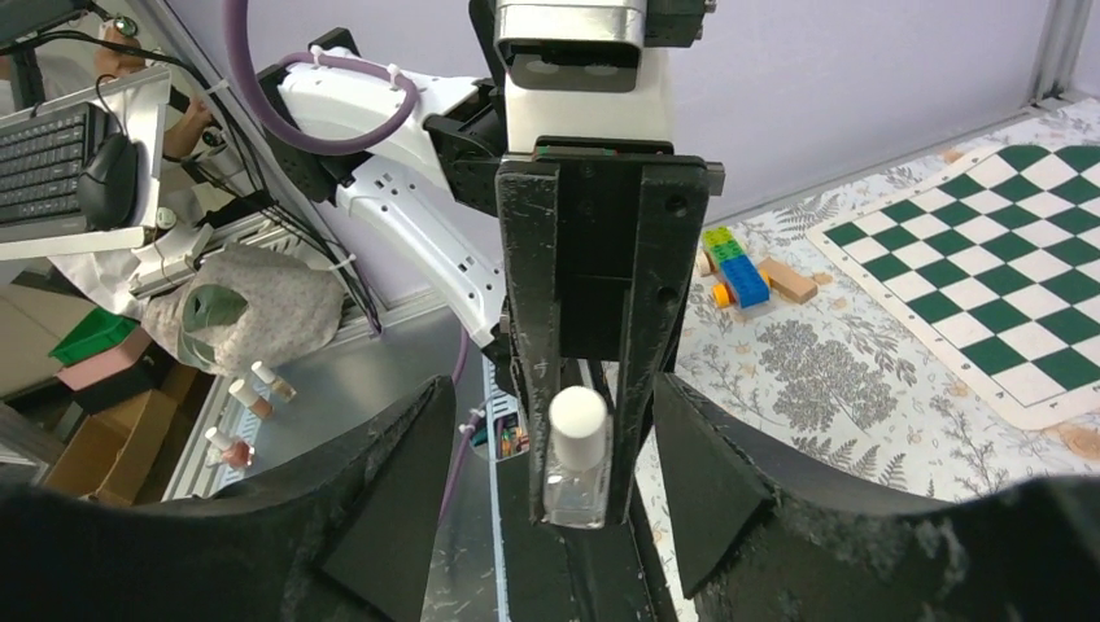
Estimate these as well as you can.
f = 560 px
Q1. For my depth test, please say which of the white cap at <579, 407> and the small polish bottle at <241, 391> is the farther object.
A1. small polish bottle

